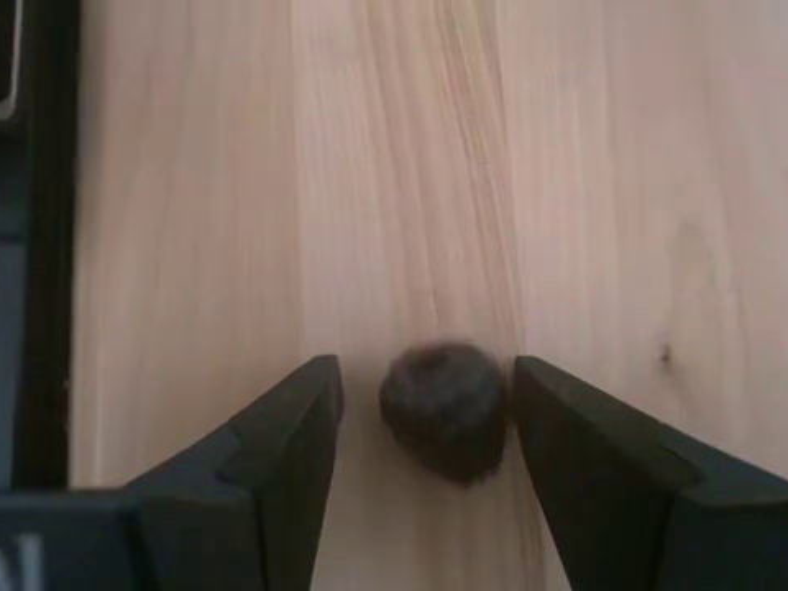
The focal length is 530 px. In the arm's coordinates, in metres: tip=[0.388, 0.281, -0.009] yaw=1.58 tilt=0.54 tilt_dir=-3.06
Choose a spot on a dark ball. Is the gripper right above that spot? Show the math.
Dark ball: at (442, 393)
Spot straight below the gripper: (435, 381)
Error right in the picture ≈ 0.001 m
Error up in the picture ≈ -0.002 m
Picture right, in the arm's axes = (cos(yaw), sin(yaw)) = (cos(1.58), sin(1.58)) = (-0.009, 1.000)
Picture up, in the arm's axes = (-sin(yaw), cos(yaw)) = (-1.000, -0.009)
Move = error right × picture right + error up × picture up = 0.001 × (-0.009, 1.000) + (-0.002) × (-1.000, -0.009) = (0.002, 0.001) m
New position = tip + move = (0.388, 0.281) + (0.002, 0.001) = (0.390, 0.282) m
Length of the move = √(0.002² + 0.001²) = 0.002 m
Lined up (within 0.02 m)? 0.002 < 0.02, so yes
